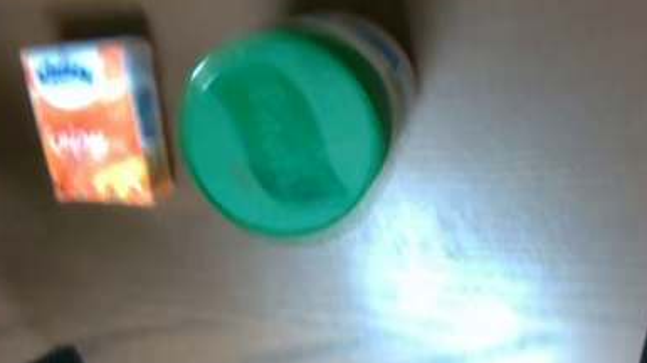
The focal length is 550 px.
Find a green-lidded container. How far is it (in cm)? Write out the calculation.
Location: (298, 91)
Opposite edges: (195, 69), (383, 163)
Size in the image = sqrt((383 - 195)**2 + (163 - 69)**2) = 210 px
True size ~ 6.4 cm
Depth = focal length * true size / size in the image = 550 * 6.4 / 210 = 16.8 cm
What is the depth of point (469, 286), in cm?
26.2
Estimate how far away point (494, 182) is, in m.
0.241
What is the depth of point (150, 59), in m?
0.253
